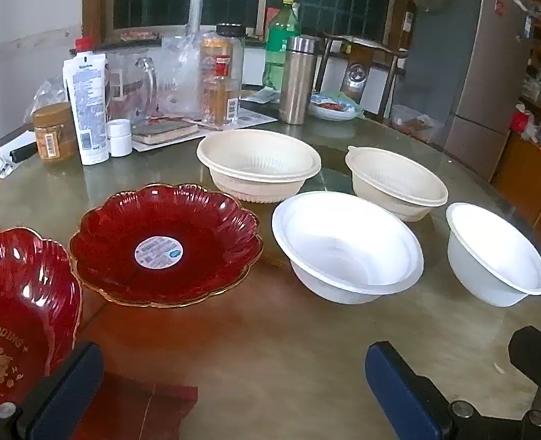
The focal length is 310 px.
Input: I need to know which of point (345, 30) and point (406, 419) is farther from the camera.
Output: point (345, 30)
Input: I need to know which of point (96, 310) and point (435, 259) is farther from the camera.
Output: point (435, 259)
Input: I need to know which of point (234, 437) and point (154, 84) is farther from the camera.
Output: point (154, 84)
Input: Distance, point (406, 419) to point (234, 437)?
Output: 144 millimeters
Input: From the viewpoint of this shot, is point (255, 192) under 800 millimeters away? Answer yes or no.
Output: yes
